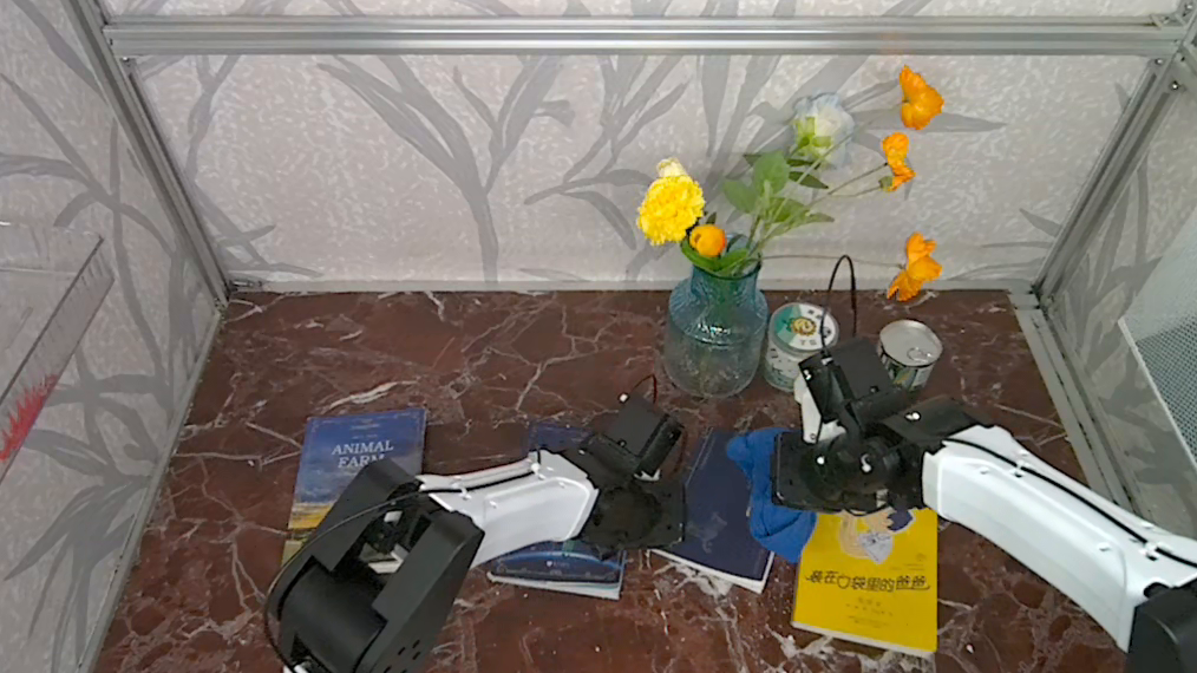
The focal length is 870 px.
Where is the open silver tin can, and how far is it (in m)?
(906, 357), 1.090 m
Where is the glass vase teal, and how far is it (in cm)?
(712, 333), 103.0 cm
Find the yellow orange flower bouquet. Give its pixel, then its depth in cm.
(771, 190), 94.6 cm
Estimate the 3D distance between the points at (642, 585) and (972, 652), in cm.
34.9
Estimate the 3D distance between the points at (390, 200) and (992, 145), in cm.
78.6
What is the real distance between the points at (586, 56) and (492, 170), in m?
0.204
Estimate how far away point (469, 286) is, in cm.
125.3
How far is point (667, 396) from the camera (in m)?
1.117
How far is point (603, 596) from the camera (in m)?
0.933
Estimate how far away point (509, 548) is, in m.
0.636
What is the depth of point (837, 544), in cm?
96.0
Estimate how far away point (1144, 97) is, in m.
1.018
